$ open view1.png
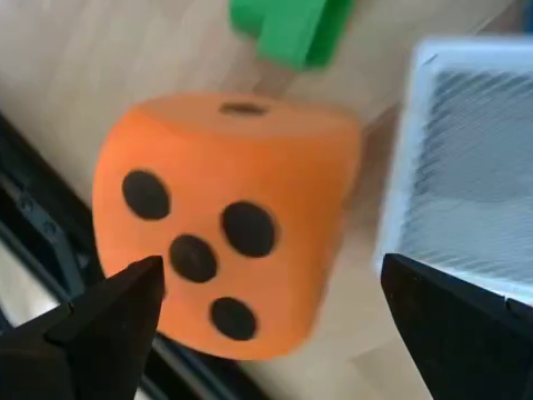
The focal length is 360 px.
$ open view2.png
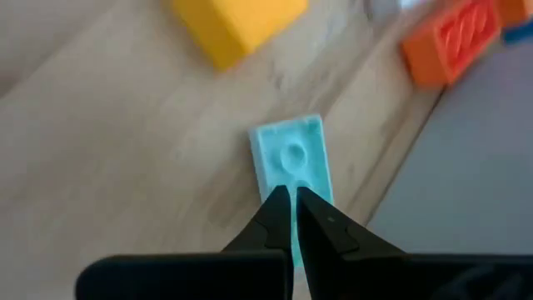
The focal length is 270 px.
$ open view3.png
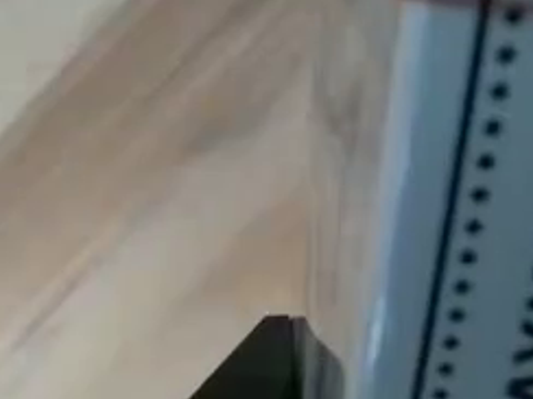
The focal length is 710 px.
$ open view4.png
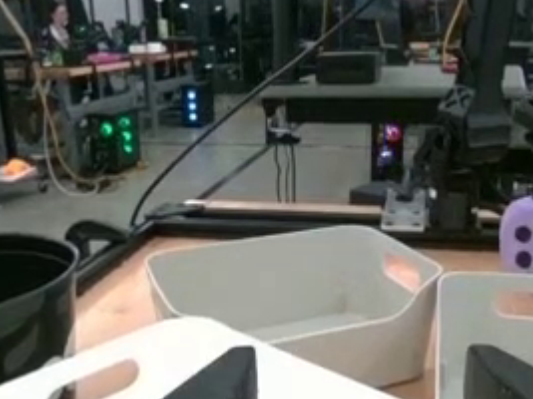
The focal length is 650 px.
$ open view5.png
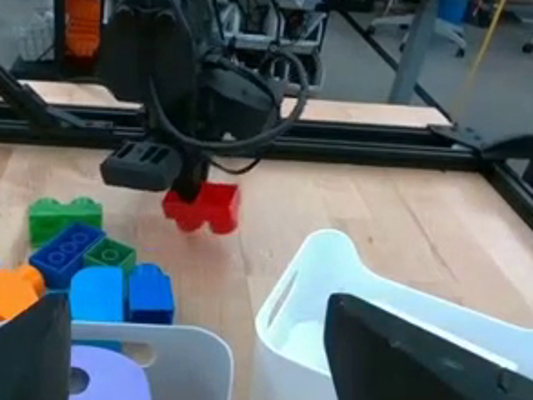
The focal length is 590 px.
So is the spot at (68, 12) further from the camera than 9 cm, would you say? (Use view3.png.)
Yes
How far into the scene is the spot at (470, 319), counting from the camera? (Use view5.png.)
41.7 cm
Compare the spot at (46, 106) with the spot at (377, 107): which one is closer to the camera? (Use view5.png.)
The spot at (46, 106)
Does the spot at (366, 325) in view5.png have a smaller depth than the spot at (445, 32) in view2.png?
Yes
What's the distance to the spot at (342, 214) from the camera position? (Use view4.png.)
86.5 cm
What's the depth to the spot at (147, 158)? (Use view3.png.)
13.7 cm
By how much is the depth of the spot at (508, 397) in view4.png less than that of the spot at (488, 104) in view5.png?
312.7 cm
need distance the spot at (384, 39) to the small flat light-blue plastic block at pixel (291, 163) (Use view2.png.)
9.0 cm
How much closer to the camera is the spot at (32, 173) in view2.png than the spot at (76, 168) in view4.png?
459.5 cm
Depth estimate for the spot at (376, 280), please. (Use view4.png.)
54.5 cm
